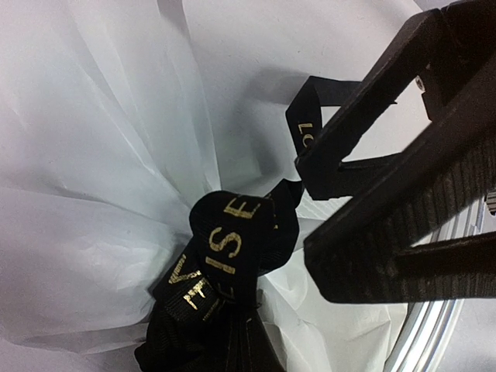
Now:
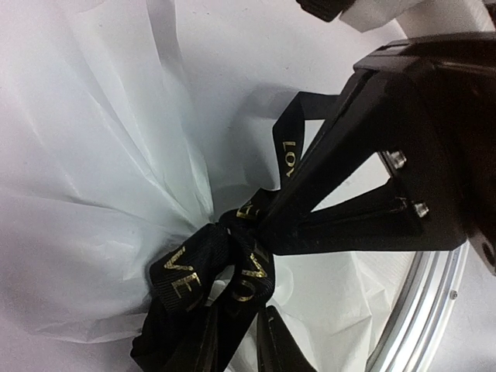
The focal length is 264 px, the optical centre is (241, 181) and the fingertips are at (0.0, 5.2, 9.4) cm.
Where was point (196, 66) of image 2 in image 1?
[203, 45]
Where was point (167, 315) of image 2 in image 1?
[174, 325]
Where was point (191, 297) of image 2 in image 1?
[205, 304]
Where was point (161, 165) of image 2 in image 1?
[163, 152]
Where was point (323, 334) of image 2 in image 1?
[340, 339]
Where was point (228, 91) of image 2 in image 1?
[237, 74]
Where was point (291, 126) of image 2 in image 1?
[306, 110]
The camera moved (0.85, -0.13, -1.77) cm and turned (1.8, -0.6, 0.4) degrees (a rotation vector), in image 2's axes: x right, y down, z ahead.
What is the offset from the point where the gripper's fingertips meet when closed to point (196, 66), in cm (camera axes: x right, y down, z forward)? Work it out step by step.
Same point in image 1: (203, 45)
Lens distortion: too large to triangulate
Estimated depth ≈ 19.4 cm
Right of the camera ≈ -3.6 cm
Down from the camera ≈ -9.1 cm
From the fingertips = (right, down, depth) - fingertips = (-3.6, -9.1, 19.4) - (0.0, 5.2, 9.4) = (-3.6, -14.3, 10.0) cm
Would closing now pinch that exact spot? no
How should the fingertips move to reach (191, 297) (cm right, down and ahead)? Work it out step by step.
Same point in image 1: (205, 304)
Lens distortion: noticeable, but triangulation still works here
Without the rotation = (205, 304) rotated by (-1.8, 0.6, -0.4) degrees = (208, 314)
Parallax in x = 208 - 191 = 17 px
Pixels from centre = 208 - 241 = -33 px
Depth = (focal length × move right - pixels from centre × move ahead) / parallax = (264 × 0.85 - (-33) × (-1.77)) / 17 = (224.4 - 58.41) / 17 = 165.99 / 17 = 9.8 cm
Right of the camera ≈ -2.0 cm
Down from the camera ≈ 4.6 cm
From the fingertips = (right, down, depth) - fingertips = (-2.0, 4.6, 9.8) - (0.0, 5.2, 9.4) = (-2.0, -0.6, 0.4) cm
Would closing now pinch that exact spot? maybe
